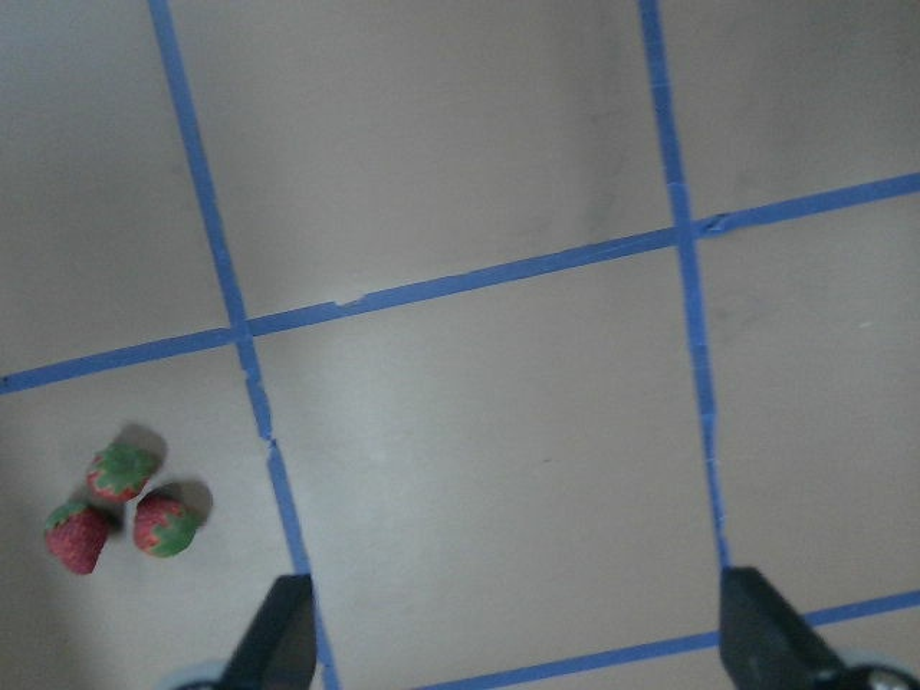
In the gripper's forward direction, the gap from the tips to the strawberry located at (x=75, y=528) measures 19.2 cm.
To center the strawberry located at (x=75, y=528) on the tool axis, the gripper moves 22.3 cm left and 6.1 cm down.
